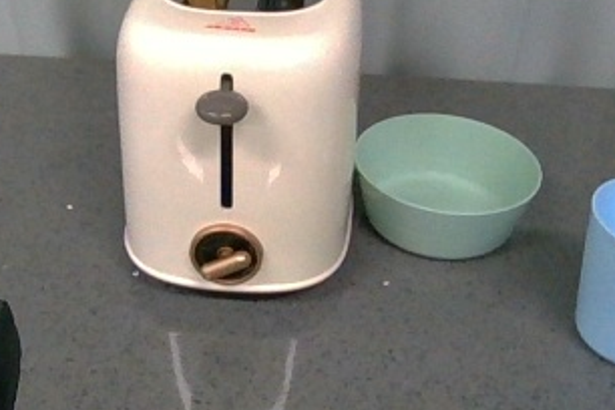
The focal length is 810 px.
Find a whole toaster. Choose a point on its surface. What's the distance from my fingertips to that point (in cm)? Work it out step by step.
Where the fingertips would meet: at (328, 335), depth ~ 10.2 cm
Whole toaster: at (234, 95), depth ~ 37.6 cm
Ahead = object depth - fingertip depth = 37.6 - 10.2 = 27.4 cm
Right of the fingertips ~ -2.0 cm
Down from the fingertips ~ -5.4 cm
Total distance = sqrt(ahead**2 + right**2 + down**2) = sqrt(27.4**2 + (-2.0)**2 + (-5.4)**2) = 28.0 cm
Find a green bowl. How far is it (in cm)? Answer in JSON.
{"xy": [449, 183], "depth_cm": 57.1}
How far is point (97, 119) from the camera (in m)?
0.655
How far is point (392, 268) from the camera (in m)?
0.494
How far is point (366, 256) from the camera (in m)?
0.504
